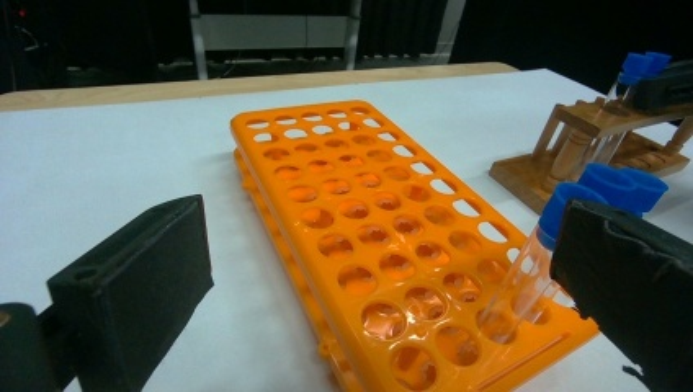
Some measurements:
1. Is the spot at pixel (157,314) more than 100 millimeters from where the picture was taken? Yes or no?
No
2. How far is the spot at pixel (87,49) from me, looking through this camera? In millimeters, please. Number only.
1583
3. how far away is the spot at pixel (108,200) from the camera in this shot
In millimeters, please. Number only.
253
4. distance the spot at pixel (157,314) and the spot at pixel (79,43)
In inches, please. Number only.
80.3
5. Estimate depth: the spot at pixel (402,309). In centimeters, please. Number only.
15.5
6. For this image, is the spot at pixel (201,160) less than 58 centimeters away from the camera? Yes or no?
Yes
